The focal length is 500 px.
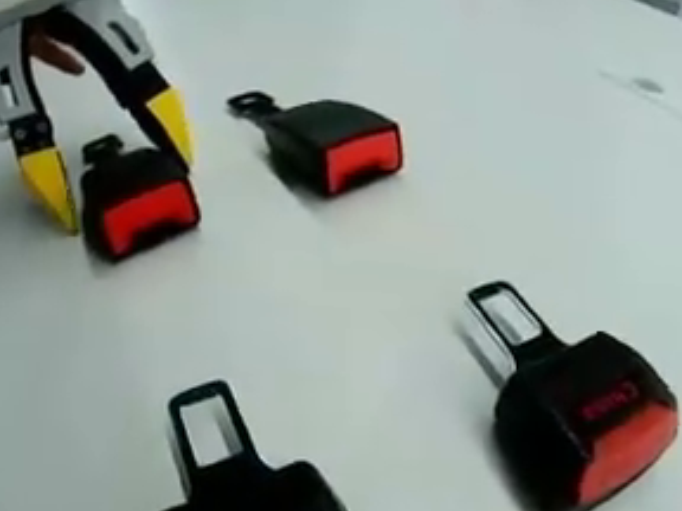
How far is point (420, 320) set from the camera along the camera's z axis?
19.8 cm

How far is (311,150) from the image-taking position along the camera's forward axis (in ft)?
0.814

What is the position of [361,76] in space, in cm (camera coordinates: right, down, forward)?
(2.2, -15.4, 41.4)

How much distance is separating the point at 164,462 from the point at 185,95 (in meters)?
0.343

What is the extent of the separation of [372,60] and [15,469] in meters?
0.429

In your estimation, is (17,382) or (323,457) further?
(17,382)

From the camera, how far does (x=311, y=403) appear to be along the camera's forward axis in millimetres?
168

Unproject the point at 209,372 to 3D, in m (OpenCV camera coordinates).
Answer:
(-0.049, 0.043, 0.179)

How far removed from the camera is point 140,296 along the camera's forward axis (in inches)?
8.38

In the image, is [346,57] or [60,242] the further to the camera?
[346,57]

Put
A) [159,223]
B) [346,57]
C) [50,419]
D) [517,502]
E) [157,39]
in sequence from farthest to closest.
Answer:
[157,39] > [346,57] > [159,223] > [50,419] > [517,502]

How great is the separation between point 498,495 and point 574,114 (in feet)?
1.074

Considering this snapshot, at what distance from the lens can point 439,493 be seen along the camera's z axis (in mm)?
141

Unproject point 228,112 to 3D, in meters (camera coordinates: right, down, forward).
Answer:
(-0.082, -0.112, 0.370)

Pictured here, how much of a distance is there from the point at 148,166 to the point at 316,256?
3.82 inches

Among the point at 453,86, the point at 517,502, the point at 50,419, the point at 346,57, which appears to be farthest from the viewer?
the point at 346,57

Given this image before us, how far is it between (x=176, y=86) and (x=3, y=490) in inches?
15.15

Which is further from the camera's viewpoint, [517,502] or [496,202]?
[496,202]

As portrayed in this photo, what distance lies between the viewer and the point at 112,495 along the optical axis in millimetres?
138

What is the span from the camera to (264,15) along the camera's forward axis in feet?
2.018

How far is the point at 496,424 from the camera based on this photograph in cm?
15.9

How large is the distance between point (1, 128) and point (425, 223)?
0.740ft

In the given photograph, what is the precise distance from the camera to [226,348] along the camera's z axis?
188mm
